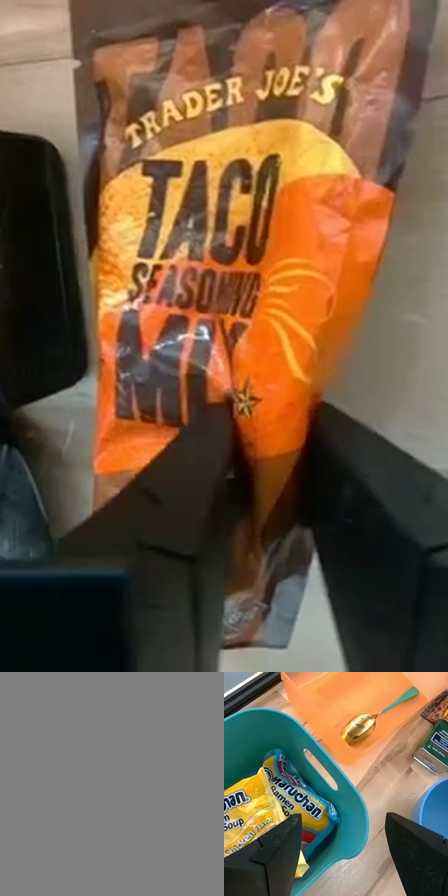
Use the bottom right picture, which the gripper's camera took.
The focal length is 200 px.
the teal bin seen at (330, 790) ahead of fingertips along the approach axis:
13 cm
